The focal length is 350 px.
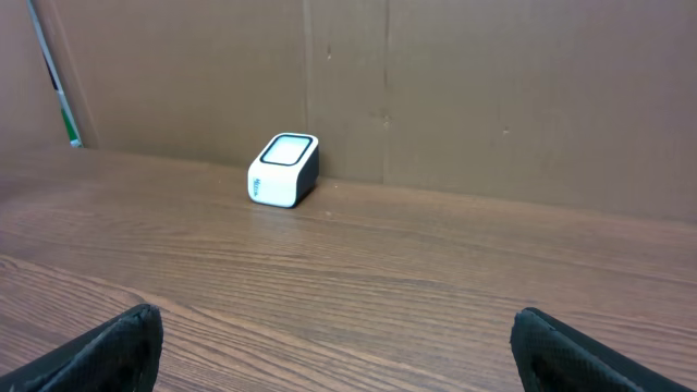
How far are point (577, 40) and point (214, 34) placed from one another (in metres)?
0.604

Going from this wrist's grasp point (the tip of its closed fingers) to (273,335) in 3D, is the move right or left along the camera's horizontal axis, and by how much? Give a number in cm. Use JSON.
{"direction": "left", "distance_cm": 6.7}

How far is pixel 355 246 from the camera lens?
46.7 centimetres

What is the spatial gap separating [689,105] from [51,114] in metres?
1.328

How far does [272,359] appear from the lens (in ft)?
1.009

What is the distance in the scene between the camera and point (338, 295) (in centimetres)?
38.3

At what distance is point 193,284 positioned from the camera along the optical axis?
15.78 inches

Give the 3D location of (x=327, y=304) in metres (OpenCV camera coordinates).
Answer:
(-0.019, 0.115, 0.371)

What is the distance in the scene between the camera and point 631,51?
18.18 inches

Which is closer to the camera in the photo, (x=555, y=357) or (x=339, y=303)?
(x=555, y=357)

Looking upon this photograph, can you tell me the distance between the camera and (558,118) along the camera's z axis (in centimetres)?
52.2

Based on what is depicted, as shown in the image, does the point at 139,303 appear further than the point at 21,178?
No

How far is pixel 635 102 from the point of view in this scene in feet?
1.584

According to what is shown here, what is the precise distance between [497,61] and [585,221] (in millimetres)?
272

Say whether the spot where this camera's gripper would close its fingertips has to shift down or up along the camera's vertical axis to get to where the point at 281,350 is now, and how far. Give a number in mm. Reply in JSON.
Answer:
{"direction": "down", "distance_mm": 105}

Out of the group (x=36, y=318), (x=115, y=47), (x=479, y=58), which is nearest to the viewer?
(x=36, y=318)

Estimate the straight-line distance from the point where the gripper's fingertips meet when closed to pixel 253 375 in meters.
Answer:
0.244

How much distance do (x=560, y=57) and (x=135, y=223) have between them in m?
0.662

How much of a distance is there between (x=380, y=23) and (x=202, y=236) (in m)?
0.420

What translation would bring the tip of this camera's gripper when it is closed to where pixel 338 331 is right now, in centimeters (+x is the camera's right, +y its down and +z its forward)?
(-0.7, 9.6, 24.2)

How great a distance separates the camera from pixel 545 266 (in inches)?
16.67

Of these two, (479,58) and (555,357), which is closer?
(555,357)

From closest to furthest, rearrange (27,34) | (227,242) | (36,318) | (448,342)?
(448,342) → (36,318) → (227,242) → (27,34)

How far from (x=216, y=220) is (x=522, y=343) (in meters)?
0.507

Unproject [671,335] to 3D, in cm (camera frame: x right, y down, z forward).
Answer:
(30.3, 13.2, 32.6)

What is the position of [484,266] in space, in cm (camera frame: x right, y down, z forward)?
(16.8, 8.7, 42.7)

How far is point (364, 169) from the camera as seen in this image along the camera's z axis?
2.181 ft
